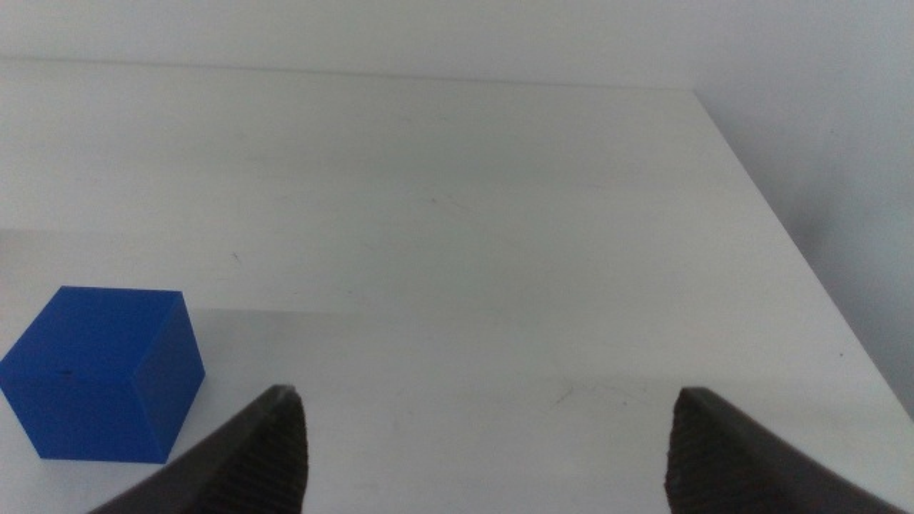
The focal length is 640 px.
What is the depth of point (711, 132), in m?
0.552
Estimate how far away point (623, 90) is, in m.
0.621
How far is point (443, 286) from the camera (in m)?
0.369
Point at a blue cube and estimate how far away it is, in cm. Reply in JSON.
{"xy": [104, 373], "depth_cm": 23.9}
